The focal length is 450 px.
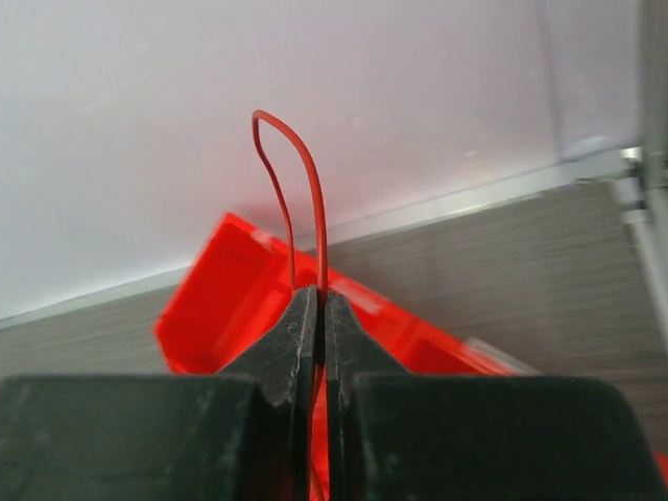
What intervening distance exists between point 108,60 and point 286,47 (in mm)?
124

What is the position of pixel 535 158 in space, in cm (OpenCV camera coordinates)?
(17.2, -7.9, 38.5)

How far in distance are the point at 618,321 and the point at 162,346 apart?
39.8 cm

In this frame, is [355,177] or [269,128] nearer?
[269,128]

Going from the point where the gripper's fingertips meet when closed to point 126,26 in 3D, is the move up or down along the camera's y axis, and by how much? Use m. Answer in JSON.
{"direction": "up", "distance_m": 0.158}

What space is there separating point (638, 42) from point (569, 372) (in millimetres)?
218

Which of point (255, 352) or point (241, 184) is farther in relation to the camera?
point (241, 184)

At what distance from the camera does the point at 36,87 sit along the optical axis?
32.7 cm

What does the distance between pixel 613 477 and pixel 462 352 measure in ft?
0.841

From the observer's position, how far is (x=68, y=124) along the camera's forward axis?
0.361 m

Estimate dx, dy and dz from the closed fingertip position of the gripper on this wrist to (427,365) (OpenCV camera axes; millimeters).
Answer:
(68, 61, 157)

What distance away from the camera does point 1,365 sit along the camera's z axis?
0.744 meters

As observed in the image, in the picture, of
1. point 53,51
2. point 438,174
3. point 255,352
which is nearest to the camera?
point 255,352

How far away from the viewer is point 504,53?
0.956ft

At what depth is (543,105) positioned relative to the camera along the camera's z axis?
33.2cm

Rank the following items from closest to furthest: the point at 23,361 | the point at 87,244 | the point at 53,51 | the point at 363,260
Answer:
1. the point at 53,51
2. the point at 363,260
3. the point at 87,244
4. the point at 23,361

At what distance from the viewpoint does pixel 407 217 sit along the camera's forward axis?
0.439m

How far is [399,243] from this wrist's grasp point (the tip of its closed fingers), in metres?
0.290

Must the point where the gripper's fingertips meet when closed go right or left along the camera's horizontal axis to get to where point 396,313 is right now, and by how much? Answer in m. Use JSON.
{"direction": "right", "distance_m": 0.047}

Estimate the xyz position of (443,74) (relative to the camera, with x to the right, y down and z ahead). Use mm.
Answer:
(74, -120, 307)

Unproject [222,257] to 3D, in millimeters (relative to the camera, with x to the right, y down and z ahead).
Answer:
(-114, 7, 461)

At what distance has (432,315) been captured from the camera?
1.255 feet

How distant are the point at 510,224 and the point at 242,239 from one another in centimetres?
25.5

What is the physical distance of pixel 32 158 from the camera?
401 mm

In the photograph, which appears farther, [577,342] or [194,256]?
[194,256]

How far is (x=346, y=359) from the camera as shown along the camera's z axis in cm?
8.8

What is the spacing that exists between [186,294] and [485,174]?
0.309 m
